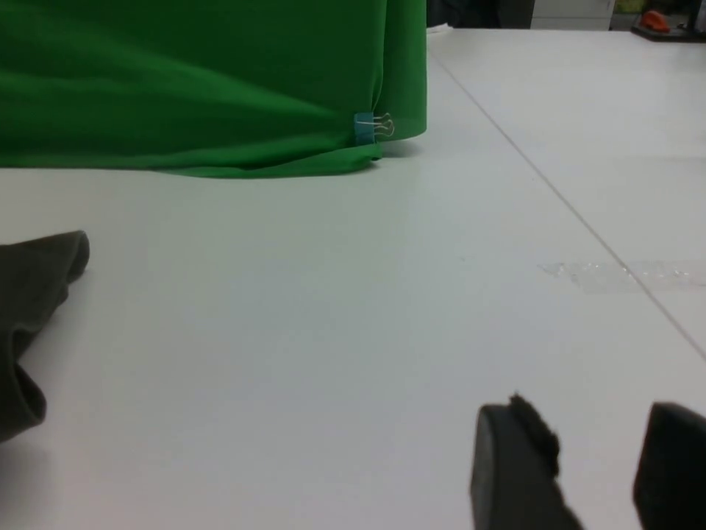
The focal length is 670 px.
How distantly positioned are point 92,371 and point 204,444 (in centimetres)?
9.6

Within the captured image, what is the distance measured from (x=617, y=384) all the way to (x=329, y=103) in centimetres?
39.2

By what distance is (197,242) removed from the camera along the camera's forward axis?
0.531 metres

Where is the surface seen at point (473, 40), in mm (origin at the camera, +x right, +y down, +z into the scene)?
(223, -417, 1256)

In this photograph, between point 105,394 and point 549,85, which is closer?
point 105,394

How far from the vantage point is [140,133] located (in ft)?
2.116

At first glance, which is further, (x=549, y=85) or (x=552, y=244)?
(x=549, y=85)

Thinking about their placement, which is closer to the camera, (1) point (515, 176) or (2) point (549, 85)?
(1) point (515, 176)

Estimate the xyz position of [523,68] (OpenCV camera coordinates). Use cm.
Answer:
(26.9, -31.1, 107.1)

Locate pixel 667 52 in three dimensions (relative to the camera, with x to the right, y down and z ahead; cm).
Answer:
(54.8, -37.0, 118.9)

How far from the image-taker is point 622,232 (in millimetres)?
562

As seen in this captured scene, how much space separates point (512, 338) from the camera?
427 millimetres

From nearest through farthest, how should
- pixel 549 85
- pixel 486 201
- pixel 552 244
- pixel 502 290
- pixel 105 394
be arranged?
pixel 105 394
pixel 502 290
pixel 552 244
pixel 486 201
pixel 549 85

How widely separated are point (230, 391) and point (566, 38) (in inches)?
45.07

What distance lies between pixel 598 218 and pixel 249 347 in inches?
13.38

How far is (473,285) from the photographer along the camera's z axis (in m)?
0.483

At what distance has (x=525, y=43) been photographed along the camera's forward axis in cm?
124.0

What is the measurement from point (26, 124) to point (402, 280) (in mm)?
401

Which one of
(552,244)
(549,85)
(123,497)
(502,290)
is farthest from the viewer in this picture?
(549,85)

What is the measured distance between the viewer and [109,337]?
41.9cm

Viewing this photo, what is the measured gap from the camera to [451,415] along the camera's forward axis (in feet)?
1.192

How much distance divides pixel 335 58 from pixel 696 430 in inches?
22.98

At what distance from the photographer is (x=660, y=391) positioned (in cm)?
38.5
